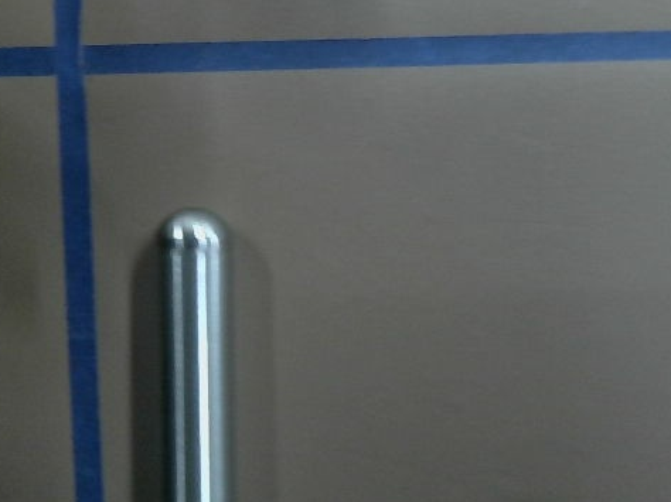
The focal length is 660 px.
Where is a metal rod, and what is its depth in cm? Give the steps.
Position in the image: (197, 430)
Opposite edges: (167, 360), (226, 358)
Apparent size = sqrt((226 - 167)**2 + (360 - 358)**2) = 59 px
True size ~ 1.9 cm
Distance from the camera = focal length * true size / apparent size = 660 * 1.9 / 59 = 21.3 cm
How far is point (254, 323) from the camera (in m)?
0.210
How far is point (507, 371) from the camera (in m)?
0.210
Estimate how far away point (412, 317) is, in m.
0.210
